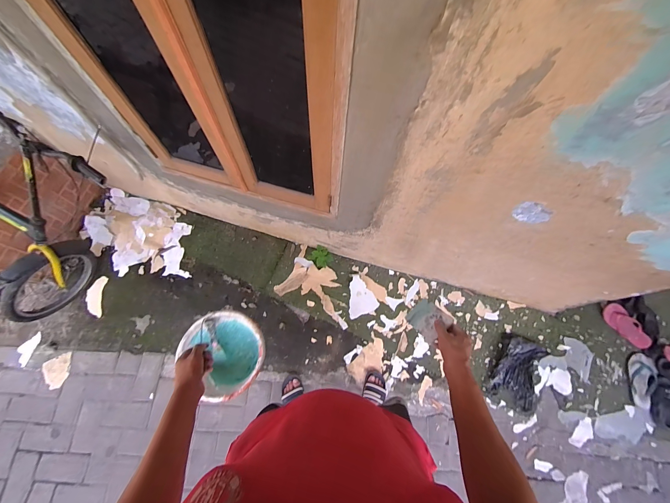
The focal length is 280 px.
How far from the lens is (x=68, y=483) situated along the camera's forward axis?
56.69 inches

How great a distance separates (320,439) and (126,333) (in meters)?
1.65

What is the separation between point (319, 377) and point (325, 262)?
586 mm

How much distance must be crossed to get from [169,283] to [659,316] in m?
2.71

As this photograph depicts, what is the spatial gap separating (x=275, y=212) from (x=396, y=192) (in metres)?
0.63

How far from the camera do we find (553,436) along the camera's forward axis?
54.56 inches

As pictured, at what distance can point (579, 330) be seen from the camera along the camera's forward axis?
1482 mm

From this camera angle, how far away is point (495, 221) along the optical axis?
90.4 centimetres

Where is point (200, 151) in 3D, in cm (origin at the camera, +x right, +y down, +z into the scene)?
(-87.2, -64.8, 182.8)

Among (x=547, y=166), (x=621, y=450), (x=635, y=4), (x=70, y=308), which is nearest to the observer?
(x=635, y=4)

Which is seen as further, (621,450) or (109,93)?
(621,450)

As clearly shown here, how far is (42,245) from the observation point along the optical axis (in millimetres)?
1192

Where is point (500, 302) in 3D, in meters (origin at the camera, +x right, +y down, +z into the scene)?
(0.889, 0.274, 1.518)

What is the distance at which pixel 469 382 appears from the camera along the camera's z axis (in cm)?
53.0

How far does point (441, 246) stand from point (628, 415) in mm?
1335

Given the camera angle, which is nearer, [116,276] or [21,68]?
[21,68]

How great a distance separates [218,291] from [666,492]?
2416 mm

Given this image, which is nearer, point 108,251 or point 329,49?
point 329,49

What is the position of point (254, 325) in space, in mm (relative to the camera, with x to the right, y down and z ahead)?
(-253, 232, 884)

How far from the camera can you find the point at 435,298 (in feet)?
5.00

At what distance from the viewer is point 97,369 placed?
1.51 metres

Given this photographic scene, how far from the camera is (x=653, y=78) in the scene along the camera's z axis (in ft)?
1.47

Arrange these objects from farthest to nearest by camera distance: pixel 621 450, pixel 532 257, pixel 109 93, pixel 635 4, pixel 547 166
pixel 621 450 > pixel 532 257 > pixel 109 93 > pixel 547 166 > pixel 635 4
